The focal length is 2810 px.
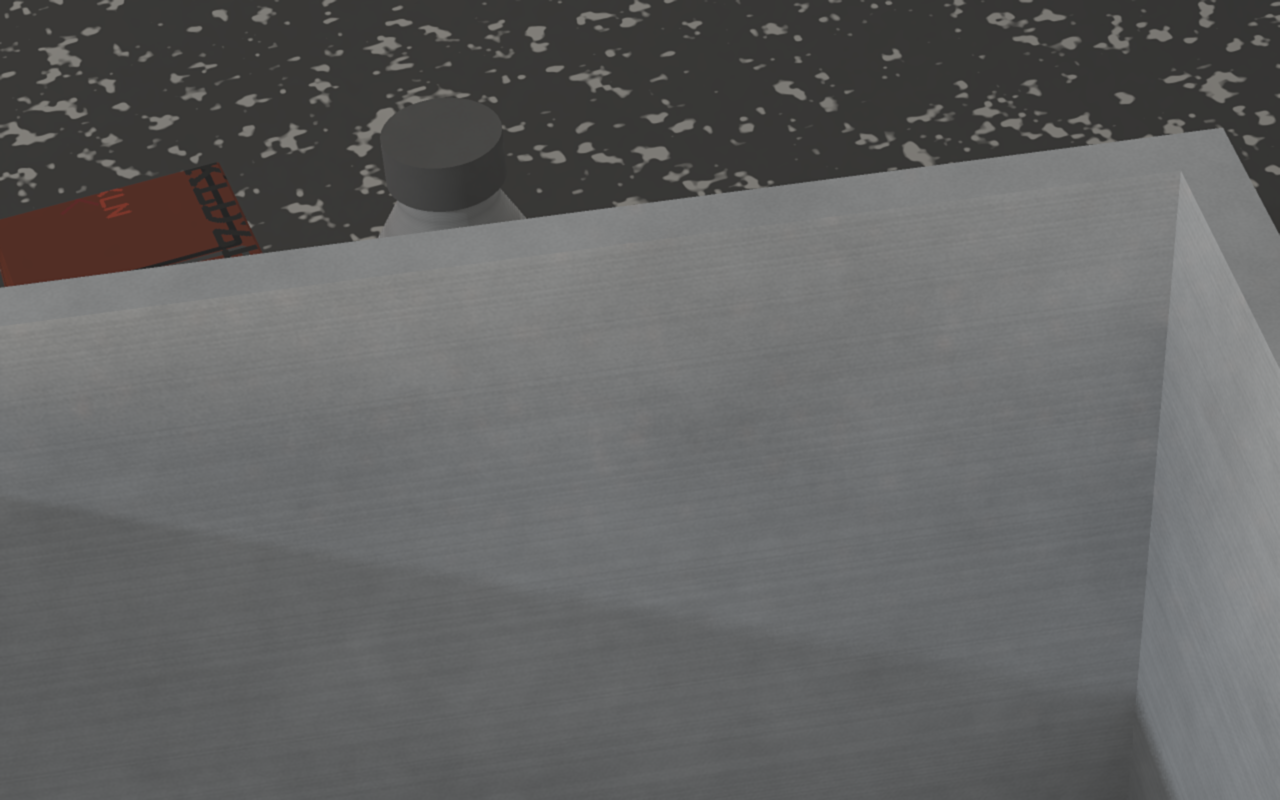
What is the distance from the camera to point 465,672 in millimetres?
687

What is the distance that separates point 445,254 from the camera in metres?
0.610

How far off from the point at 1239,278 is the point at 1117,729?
0.603ft

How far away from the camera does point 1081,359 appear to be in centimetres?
65.0

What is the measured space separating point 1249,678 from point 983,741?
0.123 metres

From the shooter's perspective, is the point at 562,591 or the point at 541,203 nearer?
the point at 562,591

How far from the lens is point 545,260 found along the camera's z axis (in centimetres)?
60.9

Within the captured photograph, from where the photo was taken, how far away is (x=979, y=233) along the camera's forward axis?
0.622 m

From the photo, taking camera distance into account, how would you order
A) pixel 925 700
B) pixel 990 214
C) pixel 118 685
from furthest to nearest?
pixel 925 700
pixel 118 685
pixel 990 214

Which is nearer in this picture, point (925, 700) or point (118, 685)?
point (118, 685)

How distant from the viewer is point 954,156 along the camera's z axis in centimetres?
100.0

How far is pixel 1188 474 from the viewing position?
2.121 feet

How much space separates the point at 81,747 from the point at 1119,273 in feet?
0.898

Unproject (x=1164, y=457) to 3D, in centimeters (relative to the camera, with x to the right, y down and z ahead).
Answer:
(12.4, 1.4, 66.6)

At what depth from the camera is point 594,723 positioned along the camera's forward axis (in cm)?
70.5

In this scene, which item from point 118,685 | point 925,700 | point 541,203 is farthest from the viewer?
point 541,203

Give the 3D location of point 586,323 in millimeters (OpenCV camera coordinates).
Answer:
(-12, -17, 622)

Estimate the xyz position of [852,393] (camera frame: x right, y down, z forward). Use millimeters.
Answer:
(49, -1, 646)

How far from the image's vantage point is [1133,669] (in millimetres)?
720

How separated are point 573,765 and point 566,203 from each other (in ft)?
1.057

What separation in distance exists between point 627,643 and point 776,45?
1.387ft

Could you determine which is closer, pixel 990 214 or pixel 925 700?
pixel 990 214

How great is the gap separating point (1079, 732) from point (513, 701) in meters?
0.151
